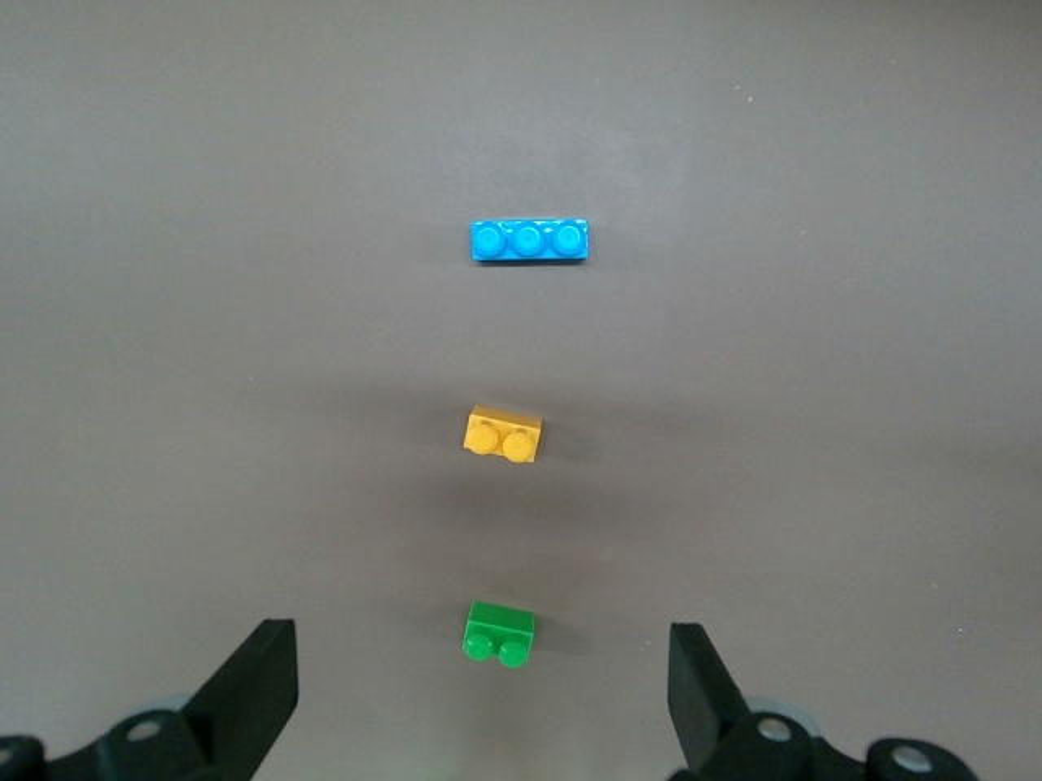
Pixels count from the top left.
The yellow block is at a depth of 54.1 cm.
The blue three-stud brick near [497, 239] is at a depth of 49.6 cm.
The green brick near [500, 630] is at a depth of 58.1 cm.
